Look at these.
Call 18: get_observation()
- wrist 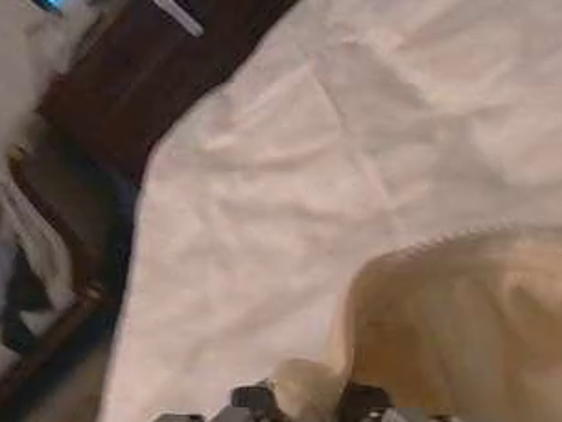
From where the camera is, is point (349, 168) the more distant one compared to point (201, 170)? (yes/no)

no

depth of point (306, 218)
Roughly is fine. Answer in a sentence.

From the look of it, point (306, 218) is 72 centimetres from the camera.

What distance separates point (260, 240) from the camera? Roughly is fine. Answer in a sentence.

The camera sees point (260, 240) at a depth of 78 centimetres.

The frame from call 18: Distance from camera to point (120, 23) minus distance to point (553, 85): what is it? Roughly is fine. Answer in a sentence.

With point (553, 85) set to zero depth, point (120, 23) sits at 231 centimetres.

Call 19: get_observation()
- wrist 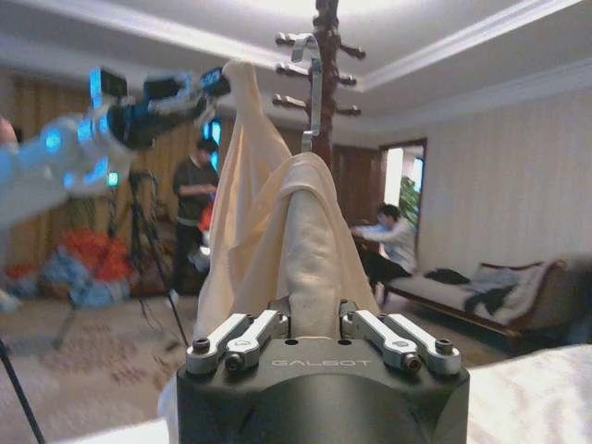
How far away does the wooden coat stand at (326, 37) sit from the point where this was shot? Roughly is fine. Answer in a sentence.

From the lens, the wooden coat stand at (326, 37) is about 96 centimetres away.

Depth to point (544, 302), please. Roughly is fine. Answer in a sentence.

Point (544, 302) is at a depth of 265 centimetres.

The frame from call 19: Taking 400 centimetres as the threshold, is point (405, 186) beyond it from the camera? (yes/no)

yes

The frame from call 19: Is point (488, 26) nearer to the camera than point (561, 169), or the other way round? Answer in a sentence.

Out of point (561, 169) and point (488, 26), closest to the camera is point (488, 26).

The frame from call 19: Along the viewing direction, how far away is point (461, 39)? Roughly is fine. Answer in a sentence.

Point (461, 39) is at a depth of 303 centimetres.

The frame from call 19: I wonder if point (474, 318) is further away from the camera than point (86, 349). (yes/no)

yes

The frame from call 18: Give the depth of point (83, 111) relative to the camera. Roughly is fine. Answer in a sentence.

The z-distance from the camera to point (83, 111) is 297 centimetres.

